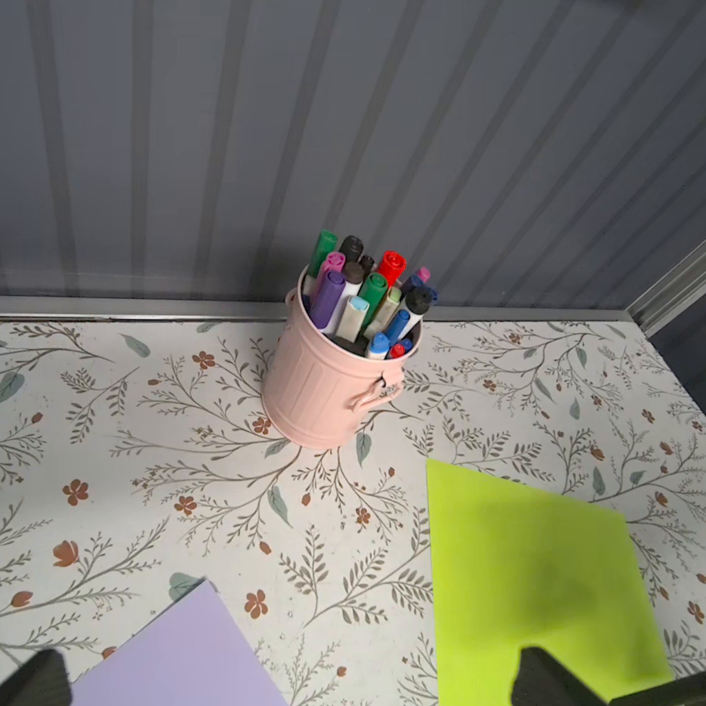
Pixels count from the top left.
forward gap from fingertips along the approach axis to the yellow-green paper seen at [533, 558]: 23.7 cm.
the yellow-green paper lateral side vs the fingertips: Right.
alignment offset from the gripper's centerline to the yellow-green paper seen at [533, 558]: Right: 21.1 cm and down: 20.0 cm.
